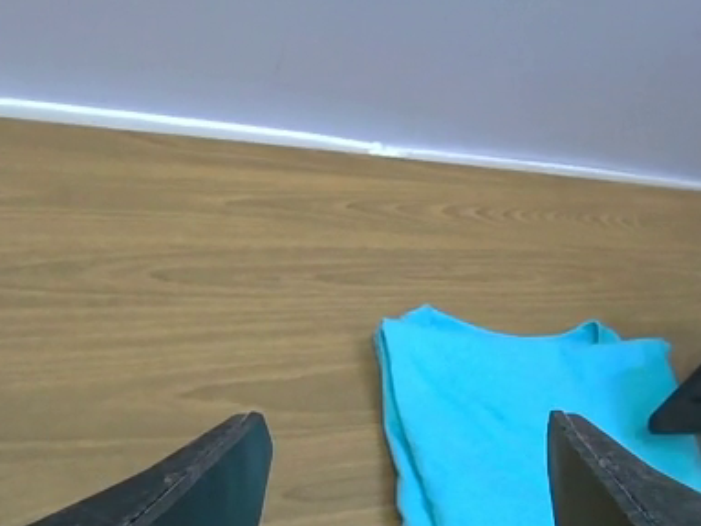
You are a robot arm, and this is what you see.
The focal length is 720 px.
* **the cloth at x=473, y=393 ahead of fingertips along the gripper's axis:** 8.3 inches.
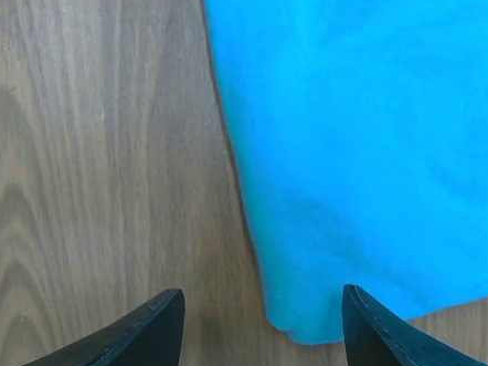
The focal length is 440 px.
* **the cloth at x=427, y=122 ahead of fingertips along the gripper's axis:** 2.7 inches.
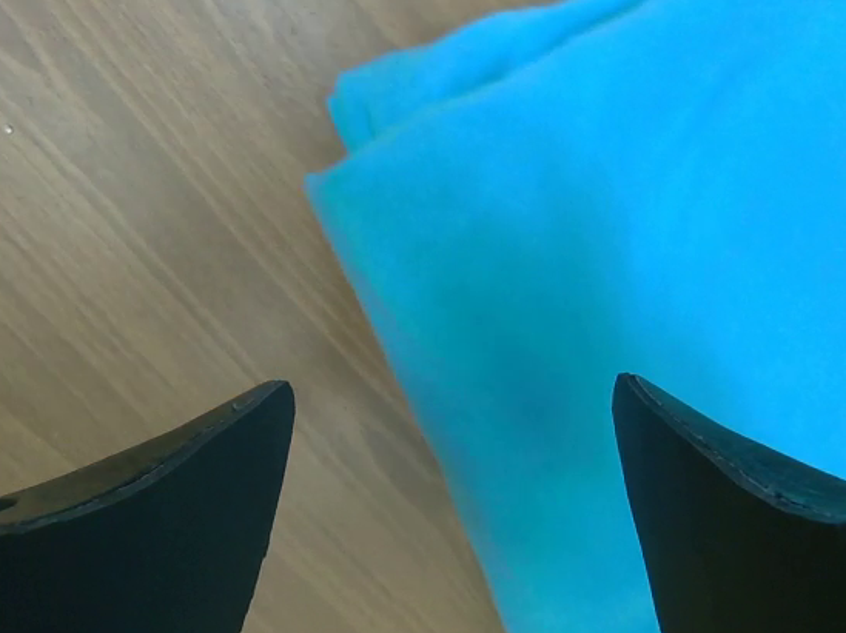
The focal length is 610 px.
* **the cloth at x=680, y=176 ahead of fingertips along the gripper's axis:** 2.7 inches.
